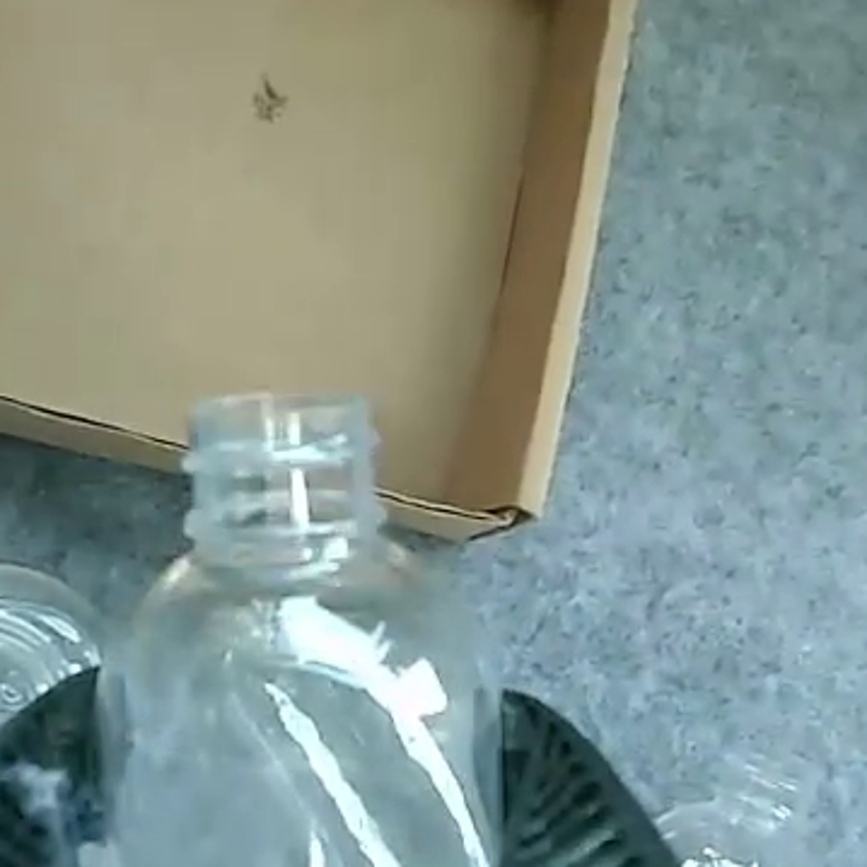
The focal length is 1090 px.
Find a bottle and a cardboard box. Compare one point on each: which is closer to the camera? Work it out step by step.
Bottle: pixel (300, 713), depth: about 10.7 cm
Cardboard box: pixel (102, 182), depth: about 24.9 cm
Comparison: 10.7 < 24.9
Answer: bottle
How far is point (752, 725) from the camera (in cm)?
25.4
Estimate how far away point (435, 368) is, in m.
0.25
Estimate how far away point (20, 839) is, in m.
0.10
